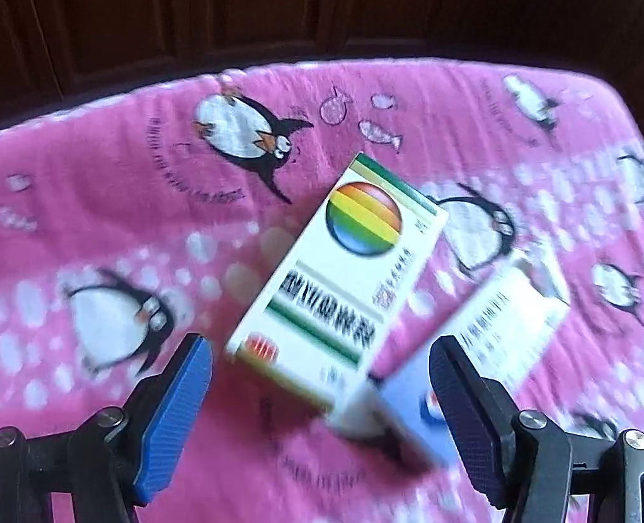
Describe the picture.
Two small printed boxes lie on a pink cloth with penguins on it, with the two blue-padded fingers of a black gripper in front of them.
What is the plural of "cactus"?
The plural of "cactus" is "cacti" or "cactuses".
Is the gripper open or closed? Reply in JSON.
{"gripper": "open"}
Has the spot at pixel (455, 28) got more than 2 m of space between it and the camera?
No.
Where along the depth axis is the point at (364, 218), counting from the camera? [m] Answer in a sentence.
The point at (364, 218) has a depth from the camera of 0.16 m.
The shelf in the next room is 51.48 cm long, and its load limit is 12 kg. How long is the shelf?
51.48 cm
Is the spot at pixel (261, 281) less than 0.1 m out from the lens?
No.
